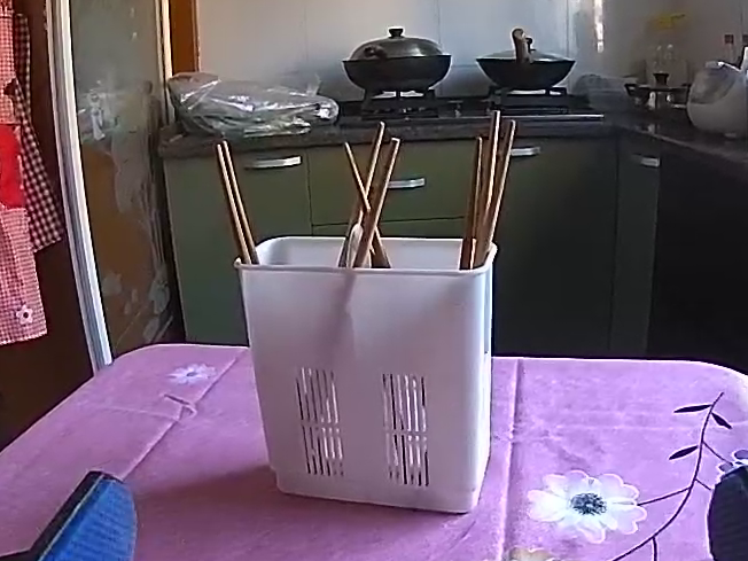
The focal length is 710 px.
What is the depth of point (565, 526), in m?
0.408
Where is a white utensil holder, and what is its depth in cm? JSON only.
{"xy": [372, 365], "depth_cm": 40.0}
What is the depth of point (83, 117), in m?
1.374
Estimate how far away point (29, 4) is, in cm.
119.9
